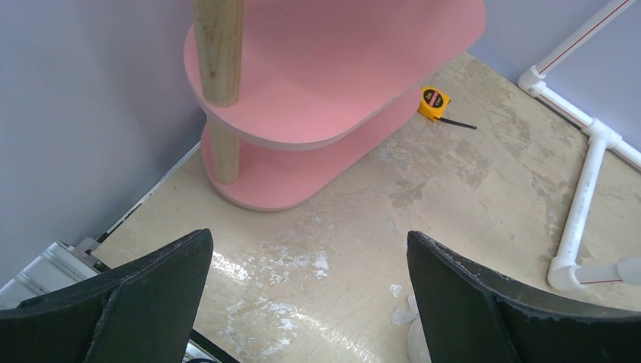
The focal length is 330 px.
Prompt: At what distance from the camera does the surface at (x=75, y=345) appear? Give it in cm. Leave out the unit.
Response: 6.6

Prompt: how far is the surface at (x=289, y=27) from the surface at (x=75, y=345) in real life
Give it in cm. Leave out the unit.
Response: 31.6

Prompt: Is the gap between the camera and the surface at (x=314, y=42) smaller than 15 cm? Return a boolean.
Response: False

